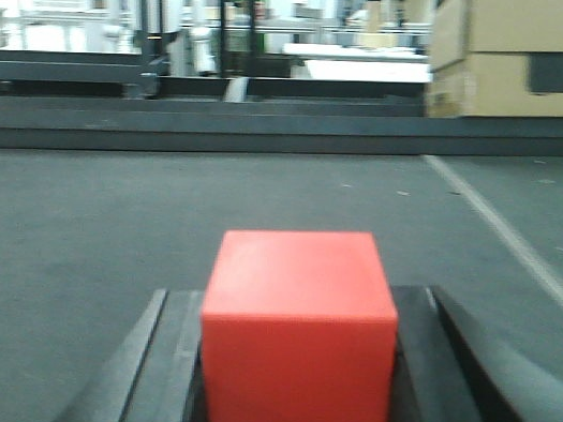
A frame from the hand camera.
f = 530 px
What depth does the camera see the magnetic block near column 298, row 351 at?
Answer: About 0.091 meters
What depth does the camera see the surface at column 425, row 344 at?
Answer: About 0.093 meters
What depth does the camera see the surface at column 435, row 132 at?
Answer: About 1.053 meters
What depth does the camera see the surface at column 187, row 86 at?
Answer: About 1.741 meters
What depth does the camera see the surface at column 4, row 81 at?
Answer: About 1.664 meters
What depth does the camera see the surface at column 306, row 165 at?
Answer: About 1.001 meters
Camera distance of the surface at column 49, row 381?
Answer: About 0.481 meters
